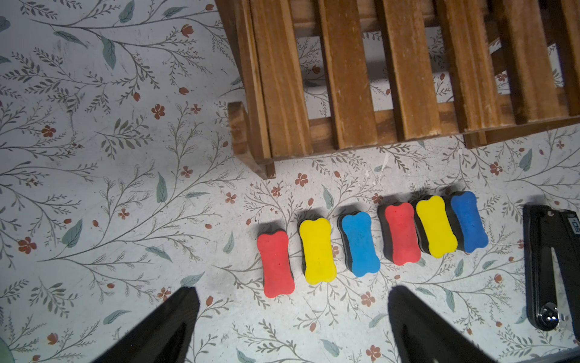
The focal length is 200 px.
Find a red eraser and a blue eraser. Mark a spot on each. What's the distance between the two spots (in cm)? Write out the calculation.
Red eraser: at (272, 243), depth ~ 23.6 cm
Blue eraser: at (363, 262), depth ~ 24.3 cm
Difference across the image ~ 11.0 cm
Depth difference = 24.3 - 23.6 = 0.7 cm
Total distance = sqrt(difference across the image**2 + depth difference**2) = sqrt(11.0**2 + 0.7**2) = 11.0 cm
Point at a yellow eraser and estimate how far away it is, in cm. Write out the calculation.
Pixel: (319, 267)
Opposite edges: (303, 253), (331, 249)
Size in the image = sqrt((331 - 303)**2 + (253 - 249)**2) = 28 px
Actual size ~ 3.3 cm
Depth = focal length * actual size / size in the image = 200 * 3.3 / 28 = 23.6 cm
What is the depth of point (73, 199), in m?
0.240
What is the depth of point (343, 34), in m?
0.117
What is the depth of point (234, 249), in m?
0.251
